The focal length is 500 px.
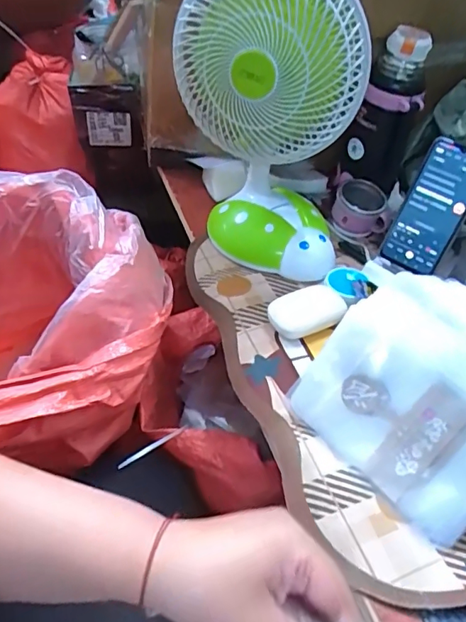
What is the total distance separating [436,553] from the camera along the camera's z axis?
411 mm

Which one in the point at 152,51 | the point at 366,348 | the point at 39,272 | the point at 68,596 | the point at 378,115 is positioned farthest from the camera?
the point at 152,51

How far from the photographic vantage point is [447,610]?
0.39m

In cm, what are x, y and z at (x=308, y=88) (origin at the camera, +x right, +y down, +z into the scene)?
(7.6, -22.6, 50.1)

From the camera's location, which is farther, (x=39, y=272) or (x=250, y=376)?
(x=39, y=272)

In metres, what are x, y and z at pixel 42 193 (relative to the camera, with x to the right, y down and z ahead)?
(-0.212, -0.131, 0.553)

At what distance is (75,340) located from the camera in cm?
50.8

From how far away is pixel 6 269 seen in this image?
23.49 inches

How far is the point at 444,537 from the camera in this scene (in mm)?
415

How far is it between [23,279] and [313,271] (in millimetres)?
361

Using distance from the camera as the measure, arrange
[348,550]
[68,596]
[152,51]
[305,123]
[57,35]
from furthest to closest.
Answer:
[57,35], [152,51], [305,123], [348,550], [68,596]

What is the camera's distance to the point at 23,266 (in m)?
0.60

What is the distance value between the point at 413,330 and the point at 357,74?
0.27 meters

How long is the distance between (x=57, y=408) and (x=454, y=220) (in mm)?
494

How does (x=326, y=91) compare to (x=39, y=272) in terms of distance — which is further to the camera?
(x=39, y=272)

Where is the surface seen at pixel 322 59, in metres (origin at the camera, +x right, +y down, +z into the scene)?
(0.089, -0.251, 0.491)

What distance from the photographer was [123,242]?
547 mm

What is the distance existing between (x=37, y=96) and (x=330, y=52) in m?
0.63

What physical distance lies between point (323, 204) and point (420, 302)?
0.37 metres

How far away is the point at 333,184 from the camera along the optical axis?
789 mm

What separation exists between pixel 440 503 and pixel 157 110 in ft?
2.25

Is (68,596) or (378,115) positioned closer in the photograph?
(68,596)

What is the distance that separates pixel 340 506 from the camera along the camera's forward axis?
1.436 ft
